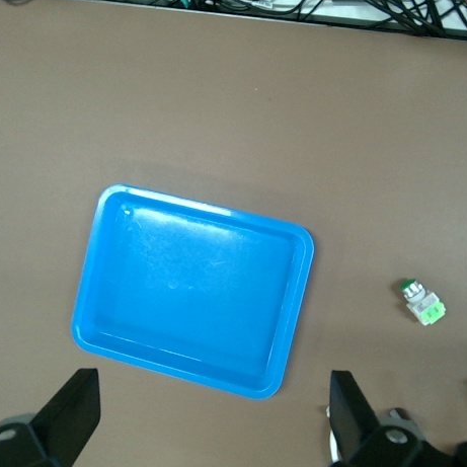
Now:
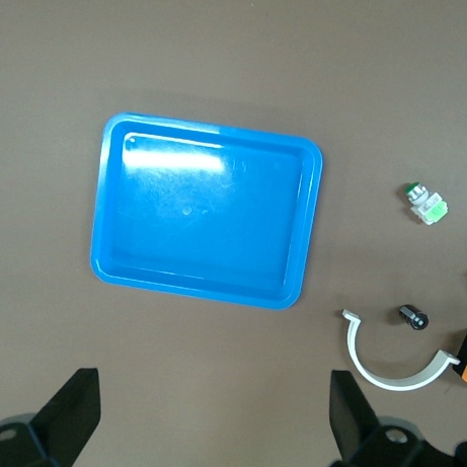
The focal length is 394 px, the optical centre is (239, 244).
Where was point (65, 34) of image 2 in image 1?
[75, 105]
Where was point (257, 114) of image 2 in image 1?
[253, 195]
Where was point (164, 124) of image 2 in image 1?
[158, 198]
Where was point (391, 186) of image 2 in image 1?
[386, 280]
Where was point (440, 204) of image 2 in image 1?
[436, 305]
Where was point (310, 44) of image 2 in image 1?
[311, 130]
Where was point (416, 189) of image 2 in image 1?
[412, 287]
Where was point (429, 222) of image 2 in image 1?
[424, 322]
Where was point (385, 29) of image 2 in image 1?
[388, 122]
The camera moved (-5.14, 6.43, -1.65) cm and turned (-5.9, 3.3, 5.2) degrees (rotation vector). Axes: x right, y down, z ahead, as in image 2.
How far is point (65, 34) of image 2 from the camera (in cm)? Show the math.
Same point in image 1: (75, 105)
Lens distortion: small
With the camera's turn undone = (75, 105) rotated by (5.9, -3.3, -5.2) degrees = (25, 71)
Shift in x = 25 - 65 = -40 px
Pixels from centre = 25 - 239 = -214 px
Depth = (focal length * move right - pixels from centre * move ahead) / shift = (394 * (-5.14) - (-214) * (-1.65)) / (-40) = (-2025.16 - 353.1) / (-40) = -2378.26 / (-40) = 59.5 cm
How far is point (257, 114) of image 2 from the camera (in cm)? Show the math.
Same point in image 1: (253, 195)
Lens distortion: small
With the camera's turn undone = (253, 195) rotated by (5.9, -3.3, -5.2) degrees = (224, 153)
Shift in y = 153 - 114 = 39 px
Pixels from centre = 153 - 244 = -91 px
Depth = (focal length * move down - pixels from centre * move ahead) / shift = (394 * 6.43 - (-91) * (-1.65)) / 39 = (2533.42 - 150.15) / 39 = 2383.27 / 39 = 61.1 cm
